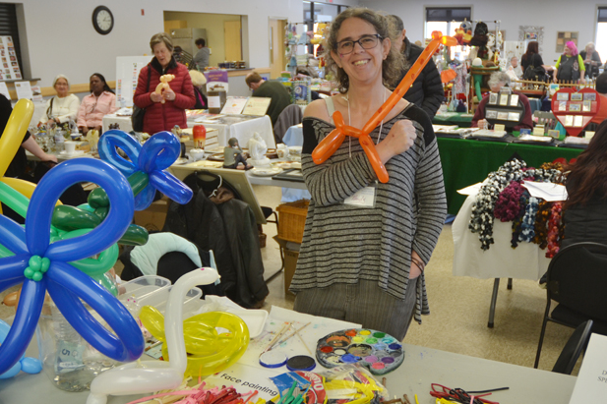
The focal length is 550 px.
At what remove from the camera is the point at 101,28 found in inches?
360

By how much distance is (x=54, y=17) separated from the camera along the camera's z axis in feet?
27.6

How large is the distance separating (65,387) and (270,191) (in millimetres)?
4736

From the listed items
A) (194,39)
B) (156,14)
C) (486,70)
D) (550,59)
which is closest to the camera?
(486,70)

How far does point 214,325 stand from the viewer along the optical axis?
4.34ft

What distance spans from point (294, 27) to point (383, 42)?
9.69 metres

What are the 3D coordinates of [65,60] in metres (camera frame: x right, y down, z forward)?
(-3.61, -2.15, 8.65)

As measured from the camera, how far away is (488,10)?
55.1 ft

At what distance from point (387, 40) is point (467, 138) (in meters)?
3.30

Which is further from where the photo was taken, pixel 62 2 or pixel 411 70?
pixel 62 2

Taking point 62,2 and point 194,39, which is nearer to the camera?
point 62,2

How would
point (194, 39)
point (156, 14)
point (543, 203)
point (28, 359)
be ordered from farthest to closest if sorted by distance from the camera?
point (194, 39), point (156, 14), point (543, 203), point (28, 359)

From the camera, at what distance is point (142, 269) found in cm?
220

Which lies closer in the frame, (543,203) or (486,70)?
(543,203)

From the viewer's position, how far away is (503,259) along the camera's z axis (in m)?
2.97

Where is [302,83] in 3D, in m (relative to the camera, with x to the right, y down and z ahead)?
(-0.01, -1.71, 7.99)

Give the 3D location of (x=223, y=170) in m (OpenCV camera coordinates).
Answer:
(-0.50, -0.20, 3.51)

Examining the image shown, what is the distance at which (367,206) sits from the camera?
1.42 meters

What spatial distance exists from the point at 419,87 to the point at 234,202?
1.48 m

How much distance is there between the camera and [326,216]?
4.81 ft

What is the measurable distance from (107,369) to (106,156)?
18.4 inches

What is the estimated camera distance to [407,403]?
106 cm

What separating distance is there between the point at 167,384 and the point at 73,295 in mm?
273
